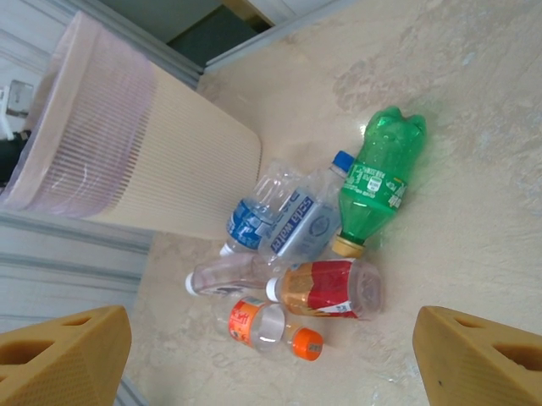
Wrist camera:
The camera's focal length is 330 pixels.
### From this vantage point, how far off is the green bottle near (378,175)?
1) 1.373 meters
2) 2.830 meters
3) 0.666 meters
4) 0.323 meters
4)

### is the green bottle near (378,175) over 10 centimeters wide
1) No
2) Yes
1)

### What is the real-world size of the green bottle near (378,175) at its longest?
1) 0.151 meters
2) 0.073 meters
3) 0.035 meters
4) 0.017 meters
1)

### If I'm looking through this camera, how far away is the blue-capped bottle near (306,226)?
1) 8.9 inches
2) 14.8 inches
2)

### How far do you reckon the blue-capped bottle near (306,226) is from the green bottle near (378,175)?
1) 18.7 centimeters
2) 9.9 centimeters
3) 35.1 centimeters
2)

